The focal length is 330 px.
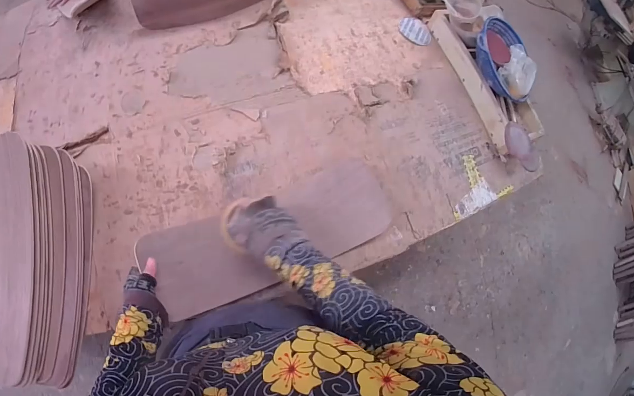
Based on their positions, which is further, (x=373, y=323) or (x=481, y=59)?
(x=481, y=59)

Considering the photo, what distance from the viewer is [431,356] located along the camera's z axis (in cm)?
29.7

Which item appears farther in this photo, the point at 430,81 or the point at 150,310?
the point at 430,81

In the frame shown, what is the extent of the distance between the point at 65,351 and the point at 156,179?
0.446 metres

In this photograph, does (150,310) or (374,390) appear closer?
(374,390)

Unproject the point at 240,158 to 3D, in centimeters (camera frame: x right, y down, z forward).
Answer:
(-17.4, -8.9, 74.0)

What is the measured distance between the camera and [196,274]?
60.1 cm

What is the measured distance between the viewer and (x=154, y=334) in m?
0.459

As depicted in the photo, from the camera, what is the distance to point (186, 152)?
0.723m

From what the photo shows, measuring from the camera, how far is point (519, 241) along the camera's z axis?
179.1cm

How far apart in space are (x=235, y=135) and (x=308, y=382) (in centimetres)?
60.5

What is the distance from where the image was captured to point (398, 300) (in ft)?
5.183

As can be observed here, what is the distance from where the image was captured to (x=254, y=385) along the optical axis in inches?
11.00

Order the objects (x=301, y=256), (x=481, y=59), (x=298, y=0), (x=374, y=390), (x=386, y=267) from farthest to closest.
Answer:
(x=386, y=267) > (x=298, y=0) > (x=481, y=59) > (x=301, y=256) > (x=374, y=390)

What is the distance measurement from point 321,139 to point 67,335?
0.730m

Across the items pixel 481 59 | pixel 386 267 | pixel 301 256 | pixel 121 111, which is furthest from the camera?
pixel 386 267

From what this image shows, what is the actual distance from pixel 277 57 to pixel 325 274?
1.922ft

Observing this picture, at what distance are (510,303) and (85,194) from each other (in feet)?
6.914

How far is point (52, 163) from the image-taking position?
53.0 centimetres

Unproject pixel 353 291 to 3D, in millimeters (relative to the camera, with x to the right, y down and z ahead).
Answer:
(59, 138, 480)

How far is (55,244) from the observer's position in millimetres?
531

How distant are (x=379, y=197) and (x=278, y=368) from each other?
1.650ft

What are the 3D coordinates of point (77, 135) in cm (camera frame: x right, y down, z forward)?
(-59.9, -15.3, 67.0)
